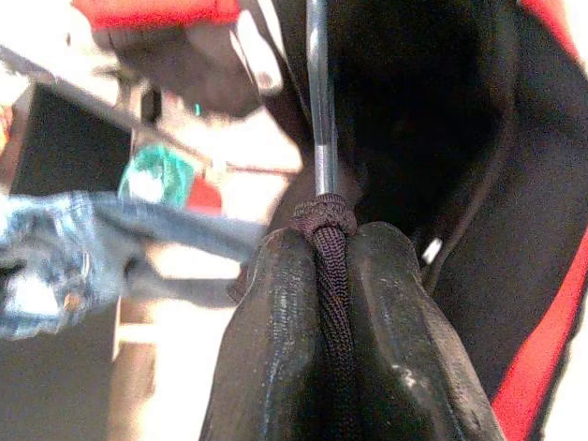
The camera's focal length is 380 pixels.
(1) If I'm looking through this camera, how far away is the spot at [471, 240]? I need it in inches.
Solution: 4.5 in
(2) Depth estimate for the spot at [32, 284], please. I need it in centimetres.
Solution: 48.4 cm
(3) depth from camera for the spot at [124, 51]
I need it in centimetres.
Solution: 94.5 cm
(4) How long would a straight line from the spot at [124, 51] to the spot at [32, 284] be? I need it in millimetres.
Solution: 691 mm
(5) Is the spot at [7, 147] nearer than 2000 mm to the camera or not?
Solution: yep
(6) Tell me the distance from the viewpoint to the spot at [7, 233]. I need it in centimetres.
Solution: 38.8 cm
